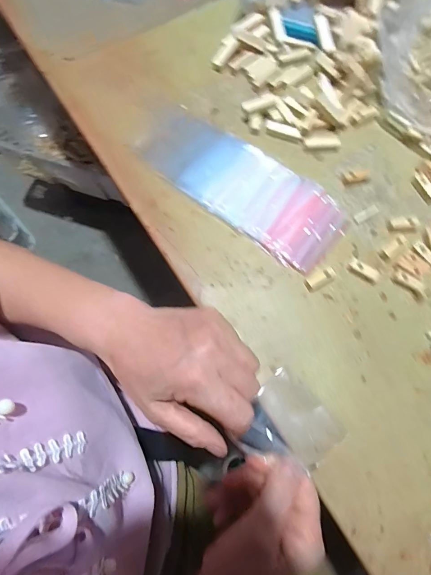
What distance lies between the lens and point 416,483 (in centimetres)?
29.3

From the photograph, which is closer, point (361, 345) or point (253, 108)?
point (361, 345)

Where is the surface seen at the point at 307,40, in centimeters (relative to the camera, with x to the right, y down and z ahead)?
(11.6, -30.8, 44.1)

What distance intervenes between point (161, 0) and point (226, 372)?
50.7 cm

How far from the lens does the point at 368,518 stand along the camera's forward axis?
0.922 feet

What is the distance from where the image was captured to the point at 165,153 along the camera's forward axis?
40.3 cm

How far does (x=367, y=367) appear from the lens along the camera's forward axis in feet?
1.062

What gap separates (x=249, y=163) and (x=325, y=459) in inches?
12.33

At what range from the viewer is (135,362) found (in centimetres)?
24.9

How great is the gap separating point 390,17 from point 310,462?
0.487 metres

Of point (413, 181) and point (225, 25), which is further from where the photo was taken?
point (225, 25)

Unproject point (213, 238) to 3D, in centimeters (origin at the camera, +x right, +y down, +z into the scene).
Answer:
(-0.2, -5.1, 36.6)

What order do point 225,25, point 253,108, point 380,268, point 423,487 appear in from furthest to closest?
1. point 225,25
2. point 253,108
3. point 380,268
4. point 423,487

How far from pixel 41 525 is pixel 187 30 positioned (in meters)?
0.544

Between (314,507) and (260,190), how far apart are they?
0.299 metres

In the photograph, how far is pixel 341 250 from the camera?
0.358m

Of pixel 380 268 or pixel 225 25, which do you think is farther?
pixel 225 25

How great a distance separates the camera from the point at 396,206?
1.247ft

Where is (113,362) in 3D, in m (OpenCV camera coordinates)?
(-0.077, 0.057, 0.262)

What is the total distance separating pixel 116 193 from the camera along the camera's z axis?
99.0 centimetres

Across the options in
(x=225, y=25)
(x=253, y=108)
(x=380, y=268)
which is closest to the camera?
(x=380, y=268)

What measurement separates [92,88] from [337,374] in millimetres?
432

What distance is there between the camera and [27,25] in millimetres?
463
